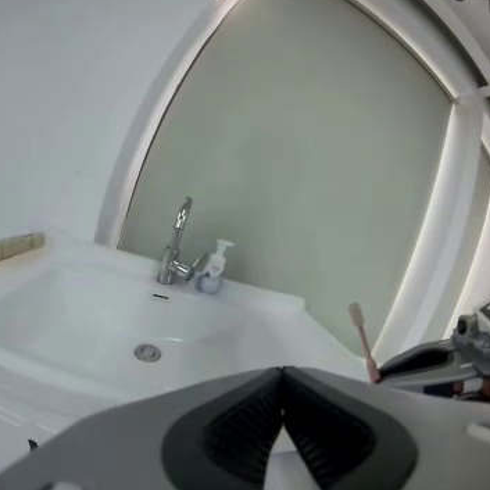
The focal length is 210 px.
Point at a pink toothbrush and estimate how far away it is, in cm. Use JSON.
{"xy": [357, 314], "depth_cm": 20.6}
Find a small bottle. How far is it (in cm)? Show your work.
Position in the image: (208, 282)
Edges: (205, 293), (223, 240)
Size in pixels = √((223 − 205)² + (293 − 240)²) = 56 px
Real size ≈ 16.6 cm
Distance = focal length × real size ÷ size in pixels = 210 × 16.6 ÷ 56 = 62.3 cm
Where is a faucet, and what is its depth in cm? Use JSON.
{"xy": [171, 269], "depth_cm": 56.2}
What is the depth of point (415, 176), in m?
1.079
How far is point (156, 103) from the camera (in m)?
0.560
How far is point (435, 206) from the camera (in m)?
1.165
